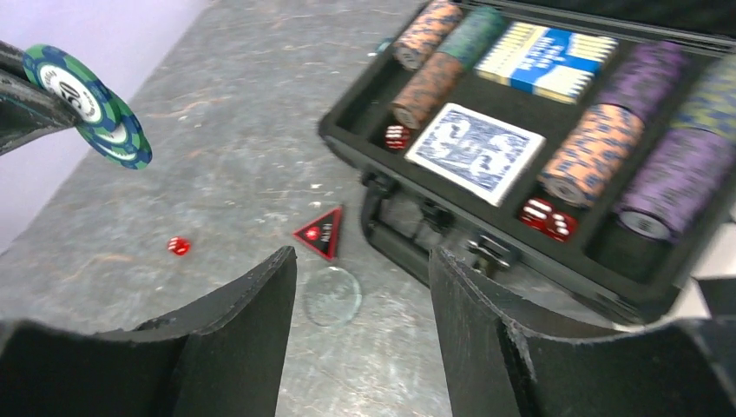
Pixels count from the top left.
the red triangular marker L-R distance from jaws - Left 4.9 cm.
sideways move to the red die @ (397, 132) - Right 3.1 cm.
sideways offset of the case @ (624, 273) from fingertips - Right 17.7 cm.
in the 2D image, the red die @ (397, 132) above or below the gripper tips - Above.
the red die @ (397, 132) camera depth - 35.8 cm.
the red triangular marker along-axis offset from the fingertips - 14.6 cm.
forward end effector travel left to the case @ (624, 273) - 4.5 cm.
